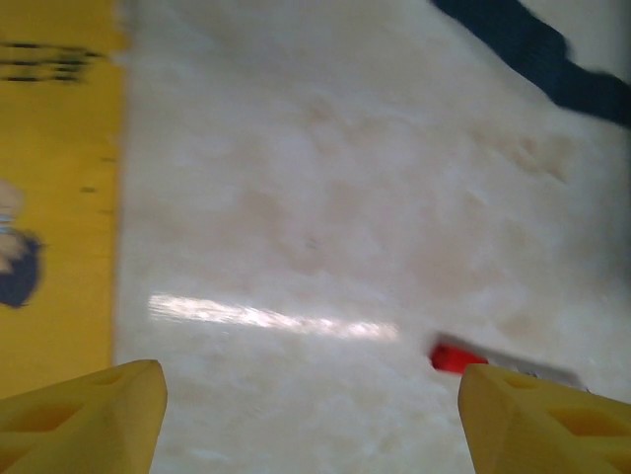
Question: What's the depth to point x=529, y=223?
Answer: About 248 mm.

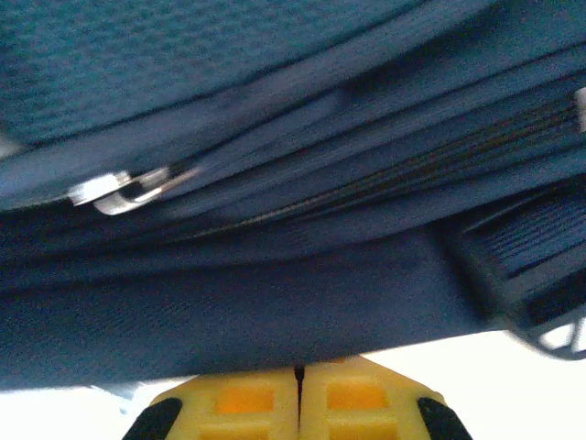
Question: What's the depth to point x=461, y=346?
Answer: About 169 mm.

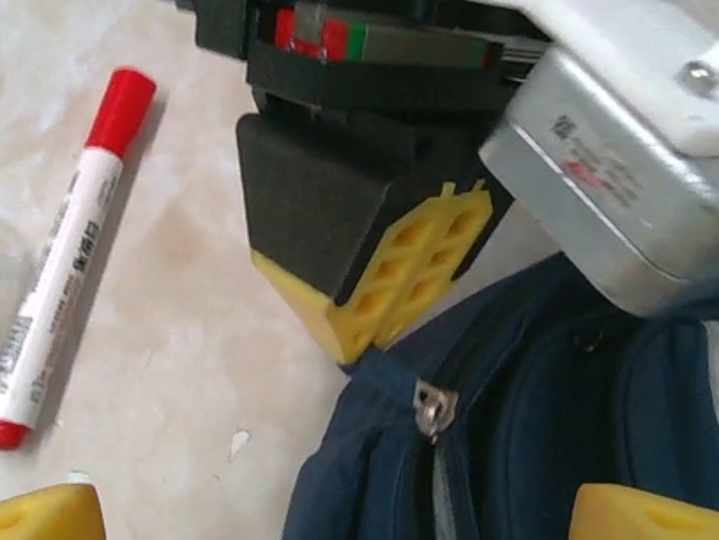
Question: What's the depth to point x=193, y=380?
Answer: About 245 mm.

